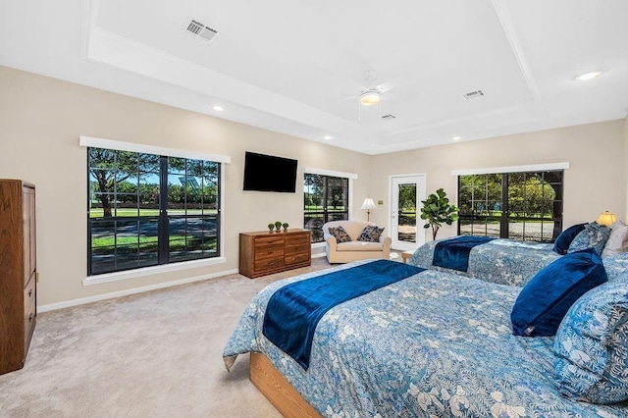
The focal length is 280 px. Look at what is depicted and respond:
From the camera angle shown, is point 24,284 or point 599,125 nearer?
point 24,284

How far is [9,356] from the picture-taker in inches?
80.5

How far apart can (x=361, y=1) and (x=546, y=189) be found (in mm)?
4917

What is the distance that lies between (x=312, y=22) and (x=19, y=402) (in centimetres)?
352

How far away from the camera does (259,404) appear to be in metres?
1.75

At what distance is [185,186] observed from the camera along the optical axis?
4.28 metres

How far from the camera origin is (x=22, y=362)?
2.09 m

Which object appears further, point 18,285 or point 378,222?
point 378,222

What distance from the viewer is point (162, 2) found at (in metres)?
2.29

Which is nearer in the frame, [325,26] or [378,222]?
[325,26]

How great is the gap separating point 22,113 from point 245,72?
2.44 meters

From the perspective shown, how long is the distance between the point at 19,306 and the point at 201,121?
3.10 m

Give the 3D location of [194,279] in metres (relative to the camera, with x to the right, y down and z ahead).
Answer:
(-1.83, 1.08, 4.26)

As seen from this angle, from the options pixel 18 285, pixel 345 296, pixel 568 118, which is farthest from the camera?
pixel 568 118

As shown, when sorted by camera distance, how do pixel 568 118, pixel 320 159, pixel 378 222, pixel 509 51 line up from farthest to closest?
pixel 378 222
pixel 320 159
pixel 568 118
pixel 509 51

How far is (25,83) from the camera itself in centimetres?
299

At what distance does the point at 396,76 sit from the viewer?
3477 millimetres

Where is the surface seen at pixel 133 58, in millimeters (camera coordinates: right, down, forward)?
(-1926, -1611, 2959)

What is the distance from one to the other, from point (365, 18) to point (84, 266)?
4.13 m

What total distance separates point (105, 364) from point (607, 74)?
552cm

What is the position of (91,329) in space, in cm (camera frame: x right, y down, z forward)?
(-217, 118, 271)

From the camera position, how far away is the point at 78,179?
333 cm

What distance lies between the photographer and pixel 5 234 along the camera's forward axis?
206cm
